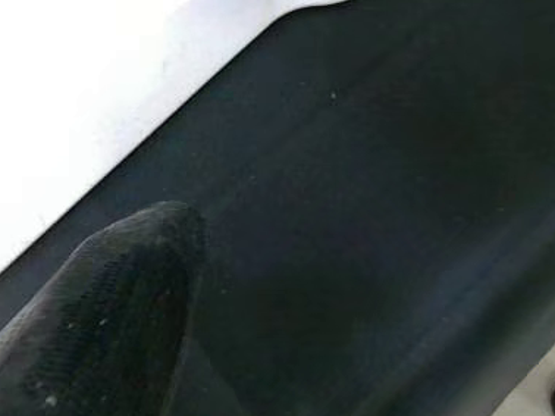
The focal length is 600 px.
Depth-wise, which is further back, the point at <353, 407> or the point at <74, 208>? -> The point at <74, 208>
Depth-wise, which is further back, the point at <494, 13> or the point at <419, 290>? -> The point at <494, 13>
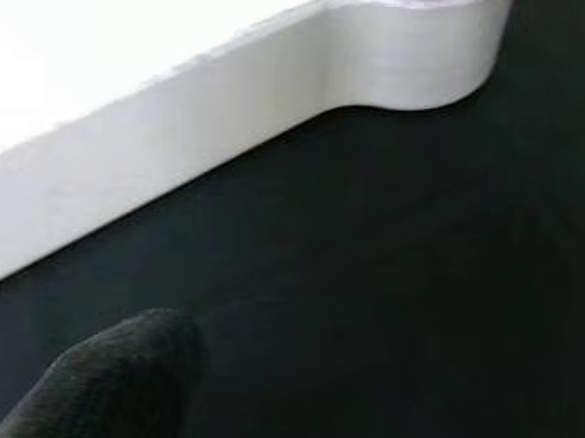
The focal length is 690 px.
Depth-wise, which is further back, the point at <528, 328> or the point at <451, 196>? -> The point at <451, 196>
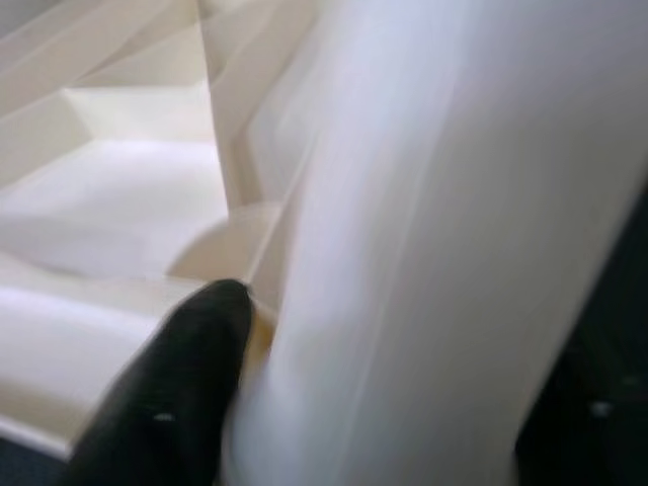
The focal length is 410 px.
Depth-wise, which is further back, the point at <247, 71> or the point at <268, 426>? -> The point at <247, 71>
